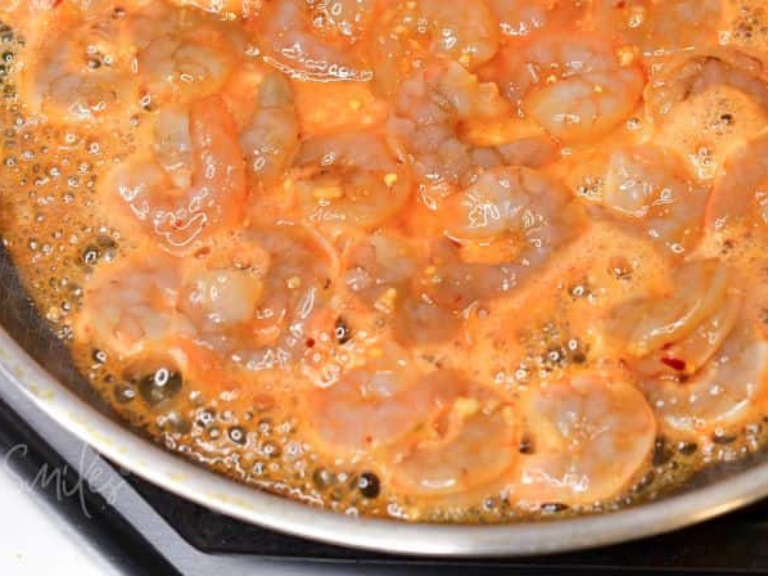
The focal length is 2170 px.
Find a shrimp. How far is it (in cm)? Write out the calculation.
Position in the image: (459, 126)
Edge pixels: (394, 102), (549, 160)
Size in pixels = sqrt((549 - 394)**2 + (160 - 102)**2) = 165 px
Actual size ~ 4.0 cm
Distance from the camera = focal length * actual size / size in pixels = 2170 * 4.0 / 165 = 52.6 cm
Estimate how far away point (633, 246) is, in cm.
51.9
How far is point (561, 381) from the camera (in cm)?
49.9
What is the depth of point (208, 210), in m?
0.52
